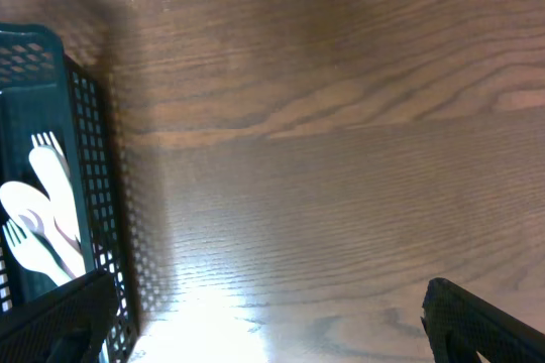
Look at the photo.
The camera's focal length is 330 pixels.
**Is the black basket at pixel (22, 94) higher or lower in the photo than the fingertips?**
higher

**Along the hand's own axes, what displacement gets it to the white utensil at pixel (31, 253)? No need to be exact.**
21 cm to the left, then 11 cm down, then 16 cm forward

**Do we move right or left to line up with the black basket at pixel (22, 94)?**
left

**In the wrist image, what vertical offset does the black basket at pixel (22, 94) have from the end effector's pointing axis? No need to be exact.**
2 cm up

